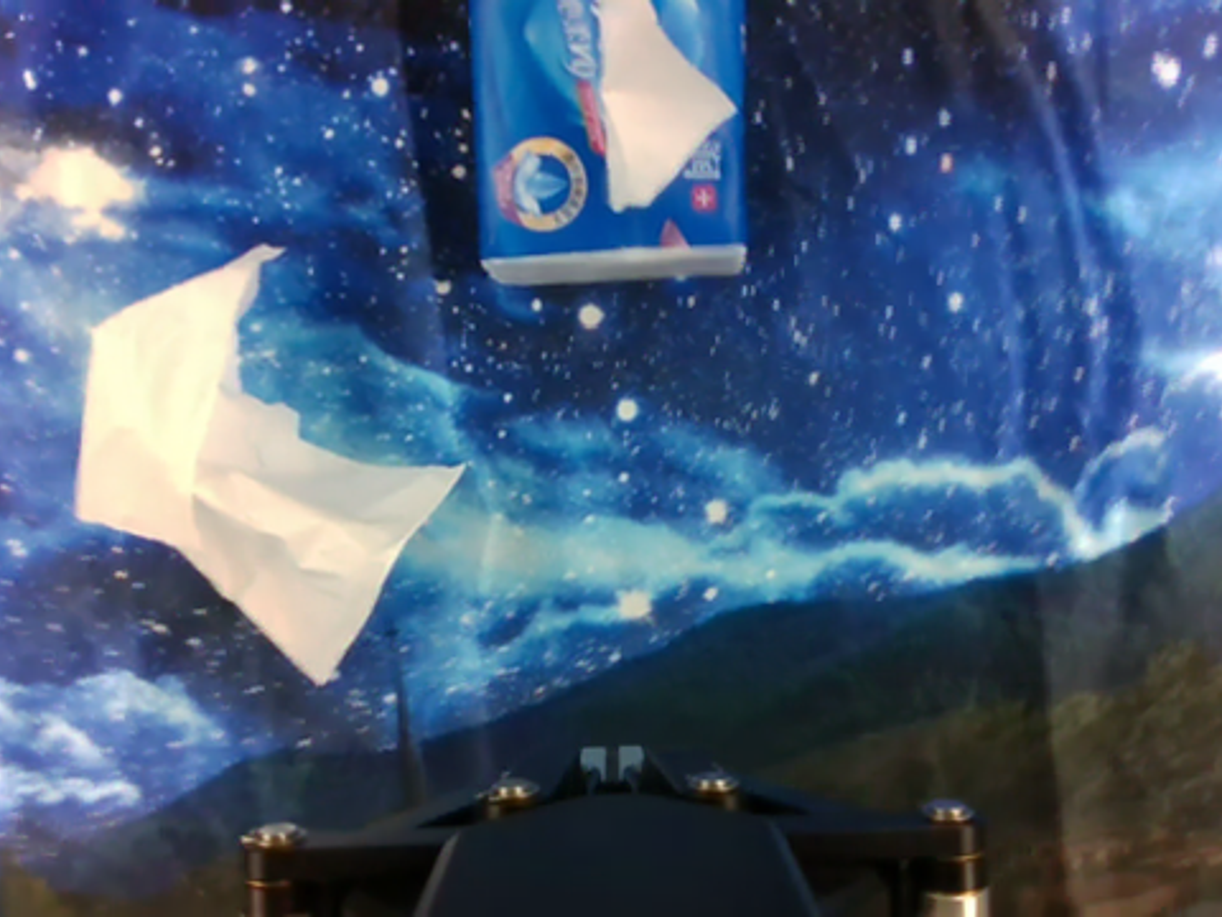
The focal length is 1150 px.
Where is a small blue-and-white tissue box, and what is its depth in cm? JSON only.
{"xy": [612, 141], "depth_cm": 37.8}
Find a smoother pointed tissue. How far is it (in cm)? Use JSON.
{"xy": [653, 95], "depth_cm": 37.1}
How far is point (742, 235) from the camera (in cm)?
39.8
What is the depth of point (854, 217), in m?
0.436
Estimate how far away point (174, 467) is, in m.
0.398
